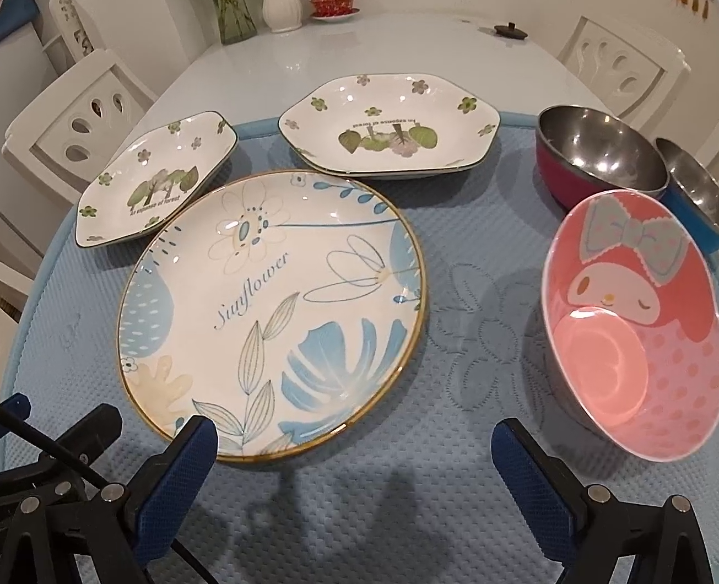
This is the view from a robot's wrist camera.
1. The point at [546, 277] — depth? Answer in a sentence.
The distance from the camera to the point at [546, 277] comes out to 13.5 centimeters.
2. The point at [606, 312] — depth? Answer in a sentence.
The distance from the camera to the point at [606, 312] comes out to 18.2 centimeters.
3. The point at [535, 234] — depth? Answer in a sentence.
The distance from the camera to the point at [535, 234] comes out to 22.2 centimeters.
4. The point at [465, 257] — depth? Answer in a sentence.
The distance from the camera to the point at [465, 257] comes out to 21.6 centimeters.
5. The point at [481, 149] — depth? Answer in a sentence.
The distance from the camera to the point at [481, 149] comes out to 23.0 centimeters.
